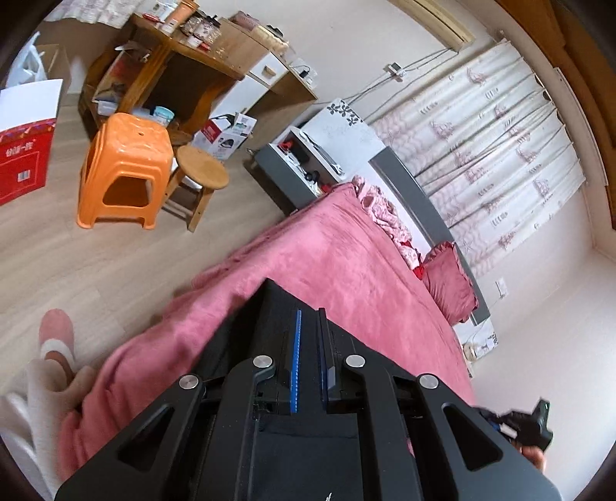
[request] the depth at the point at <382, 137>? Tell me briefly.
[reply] The estimated depth of the point at <382, 137> from the camera is 157.9 cm.
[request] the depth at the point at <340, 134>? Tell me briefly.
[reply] The estimated depth of the point at <340, 134> from the camera is 159.6 cm.
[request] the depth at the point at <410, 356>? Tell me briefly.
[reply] The estimated depth of the point at <410, 356> from the camera is 55.0 cm.
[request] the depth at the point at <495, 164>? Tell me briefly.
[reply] The estimated depth of the point at <495, 164> from the camera is 135.6 cm.
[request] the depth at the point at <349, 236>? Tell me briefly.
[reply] The estimated depth of the point at <349, 236> from the camera is 73.8 cm.
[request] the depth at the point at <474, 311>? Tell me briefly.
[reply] The estimated depth of the point at <474, 311> from the camera is 177.6 cm.
